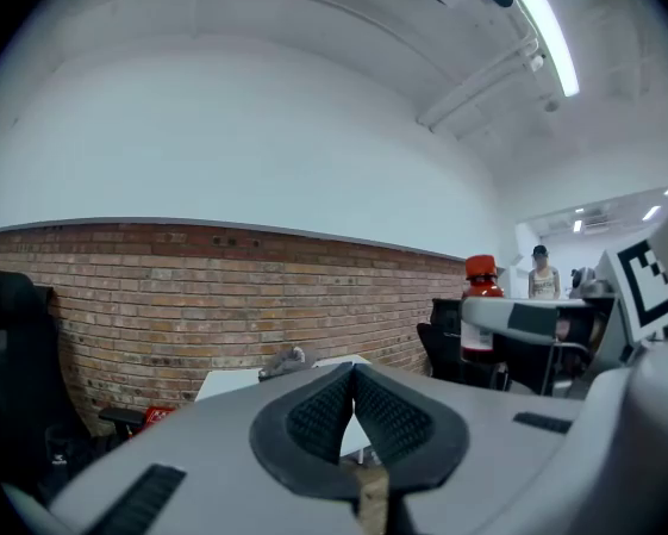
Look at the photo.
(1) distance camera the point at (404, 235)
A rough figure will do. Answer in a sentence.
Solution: From where the picture was taken, the point at (404, 235) is about 1.11 m away.
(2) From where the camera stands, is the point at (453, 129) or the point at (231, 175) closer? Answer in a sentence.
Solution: Of the two, the point at (453, 129) and the point at (231, 175), the one nearest the camera is the point at (231, 175).
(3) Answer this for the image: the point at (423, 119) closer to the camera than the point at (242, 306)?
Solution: nope
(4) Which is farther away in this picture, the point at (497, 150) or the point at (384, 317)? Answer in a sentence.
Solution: Comparing the point at (384, 317) and the point at (497, 150), the more distant object is the point at (497, 150).
